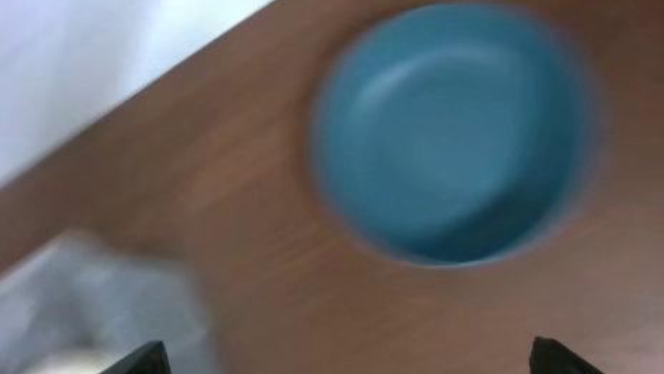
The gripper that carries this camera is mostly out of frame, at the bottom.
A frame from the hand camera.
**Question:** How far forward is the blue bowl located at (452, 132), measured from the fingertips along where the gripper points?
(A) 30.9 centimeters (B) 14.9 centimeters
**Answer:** A

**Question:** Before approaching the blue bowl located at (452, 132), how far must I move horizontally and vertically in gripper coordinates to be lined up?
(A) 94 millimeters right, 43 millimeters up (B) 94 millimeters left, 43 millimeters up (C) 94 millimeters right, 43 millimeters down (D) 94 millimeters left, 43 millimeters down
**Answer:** C

